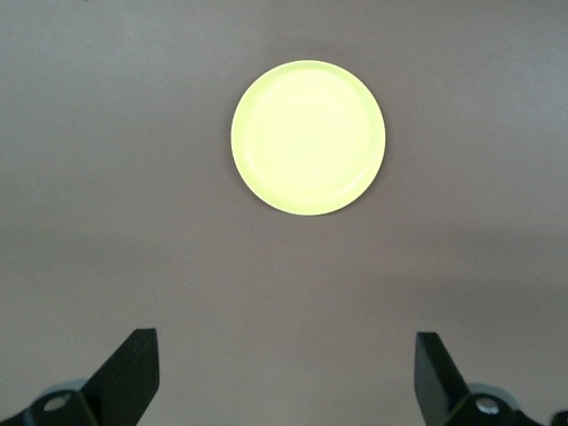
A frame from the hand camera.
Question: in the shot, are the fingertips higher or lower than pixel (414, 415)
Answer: higher

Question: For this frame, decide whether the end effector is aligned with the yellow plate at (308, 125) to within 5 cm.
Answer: no

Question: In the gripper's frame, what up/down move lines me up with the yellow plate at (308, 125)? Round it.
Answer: up by 9 cm

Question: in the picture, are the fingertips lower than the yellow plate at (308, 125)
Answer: yes

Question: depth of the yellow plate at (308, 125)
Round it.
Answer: 53 cm

